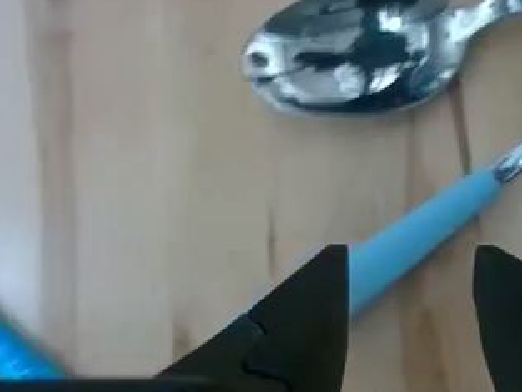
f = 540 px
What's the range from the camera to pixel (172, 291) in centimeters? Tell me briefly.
The camera depth at pixel (172, 291) is 16.2 centimetres.
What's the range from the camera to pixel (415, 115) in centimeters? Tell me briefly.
The camera depth at pixel (415, 115) is 13.9 centimetres.
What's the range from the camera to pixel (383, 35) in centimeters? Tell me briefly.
The camera depth at pixel (383, 35) is 12.8 centimetres.
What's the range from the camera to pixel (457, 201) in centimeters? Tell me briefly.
The camera depth at pixel (457, 201) is 12.5 centimetres.
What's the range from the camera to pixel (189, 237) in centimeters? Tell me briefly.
The camera depth at pixel (189, 237) is 16.2 centimetres.
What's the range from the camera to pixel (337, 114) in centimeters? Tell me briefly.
The camera depth at pixel (337, 114) is 13.6 centimetres.
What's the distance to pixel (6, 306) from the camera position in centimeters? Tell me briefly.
Pixel (6, 306) sits 18.4 centimetres from the camera.
